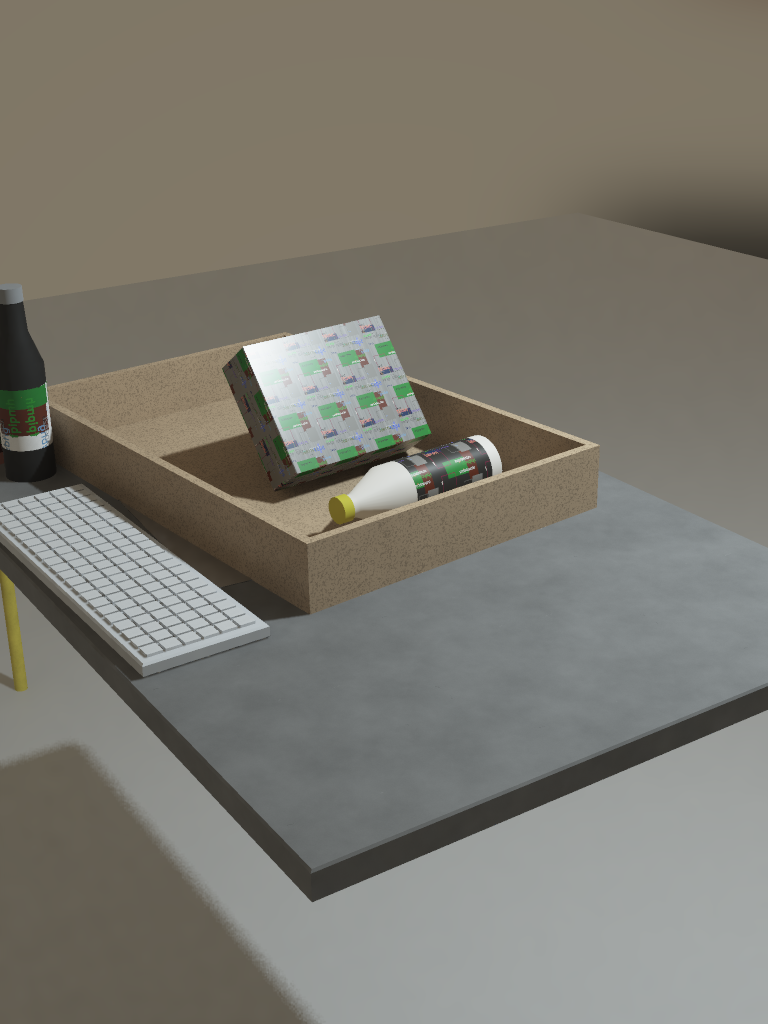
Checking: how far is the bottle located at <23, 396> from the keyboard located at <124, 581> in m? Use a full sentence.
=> The keyboard located at <124, 581> lies at a distance from the bottle located at <23, 396> of about 0.36 m.
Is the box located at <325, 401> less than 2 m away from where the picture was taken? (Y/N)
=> Y
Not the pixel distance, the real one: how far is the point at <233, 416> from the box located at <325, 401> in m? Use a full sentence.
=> The distance from the point at <233, 416> to the box located at <325, 401> is 0.27 m.
